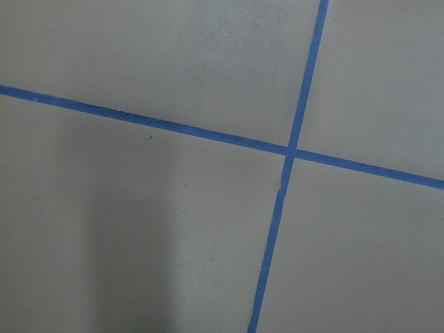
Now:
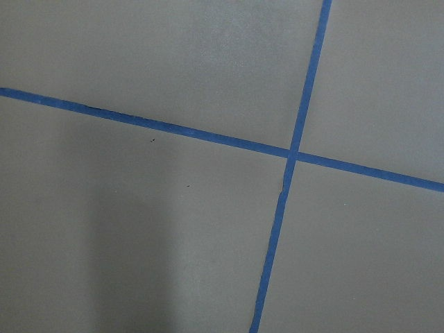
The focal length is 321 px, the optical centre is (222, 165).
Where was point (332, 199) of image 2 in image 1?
[331, 196]
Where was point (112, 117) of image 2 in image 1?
[109, 115]
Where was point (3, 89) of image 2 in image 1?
[0, 87]
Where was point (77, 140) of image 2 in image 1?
[74, 138]
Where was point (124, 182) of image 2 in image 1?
[122, 180]
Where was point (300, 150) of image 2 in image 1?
[298, 147]
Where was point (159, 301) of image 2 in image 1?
[158, 299]
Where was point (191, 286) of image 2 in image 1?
[190, 284]
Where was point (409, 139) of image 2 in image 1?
[408, 136]
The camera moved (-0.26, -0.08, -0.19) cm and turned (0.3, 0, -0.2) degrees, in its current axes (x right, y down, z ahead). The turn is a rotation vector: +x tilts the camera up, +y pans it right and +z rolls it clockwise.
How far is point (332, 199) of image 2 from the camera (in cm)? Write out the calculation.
In image 1: (331, 196)
Lens distortion: small
Without the rotation = (331, 196) rotated by (-0.3, 0, 0.2) degrees = (331, 198)
Disparity in x = 331 - 332 = -1 px, too small to triangulate
Estimated depth ~ 37.5 cm
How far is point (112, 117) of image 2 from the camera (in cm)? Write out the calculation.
In image 1: (109, 115)
Lens distortion: small
Without the rotation = (109, 115) rotated by (-0.3, 0, 0.2) degrees = (109, 116)
Disparity in x = 109 - 112 = -3 px, too small to triangulate
Estimated depth ~ 35.7 cm
